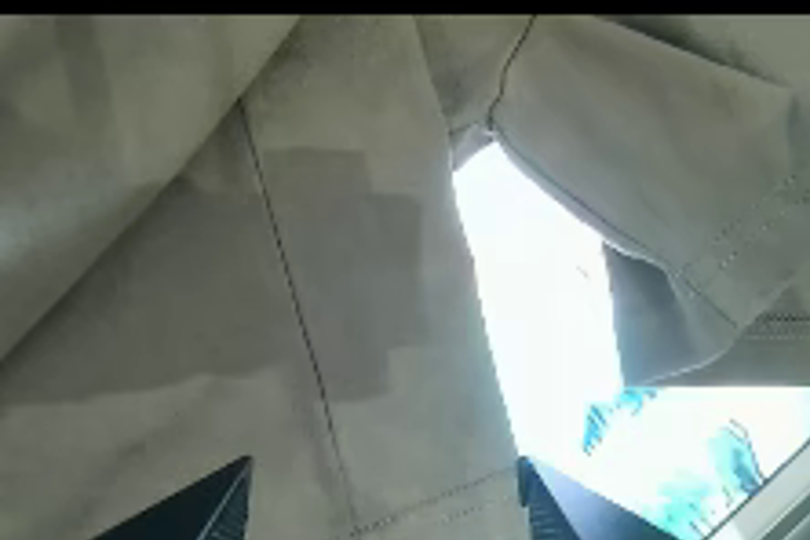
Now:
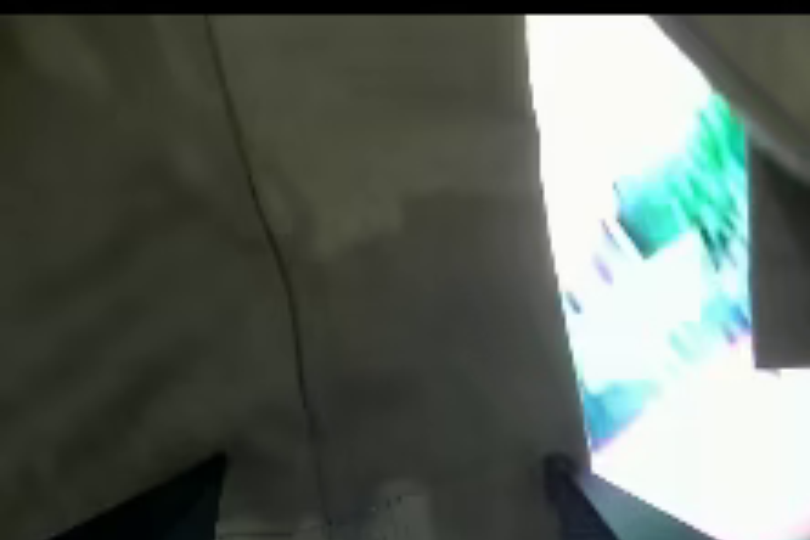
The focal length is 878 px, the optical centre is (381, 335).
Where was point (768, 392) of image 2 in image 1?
[637, 420]
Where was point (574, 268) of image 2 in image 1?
[497, 342]
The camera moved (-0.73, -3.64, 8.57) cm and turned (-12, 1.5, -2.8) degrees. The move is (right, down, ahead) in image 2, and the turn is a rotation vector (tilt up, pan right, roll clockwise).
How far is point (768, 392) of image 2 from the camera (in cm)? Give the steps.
Match in image 1: (637, 420)
Lens distortion: small
With the camera's turn undone = (637, 420) rotated by (12, -1.5, 2.8) degrees = (612, 247)
Disparity in x = 612 - 768 = -156 px
Pixels from centre = 612 - 381 = 231 px
Depth = (focal length × move right - pixels from centre × move ahead) / disparity = (878 × (-0.73) - 231 × 8.57) / (-156) = (-640.94 - 1979.67) / (-156) = -2620.61 / (-156) = 16.8 cm
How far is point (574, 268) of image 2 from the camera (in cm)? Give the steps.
Match in image 1: (497, 342)
Lens distortion: small
With the camera's turn undone = (497, 342) rotated by (12, -1.5, 2.8) degrees = (480, 161)
Disparity in y = 161 - 268 = -107 px
Pixels from centre = 161 - 335 = -174 px
Depth = (focal length × move down - pixels from centre × move ahead) / disparity = (878 × (-3.64) - (-174) × 8.57) / (-107) = (-3195.92 - (-1491.18)) / (-107) = -1704.74 / (-107) = 15.9 cm
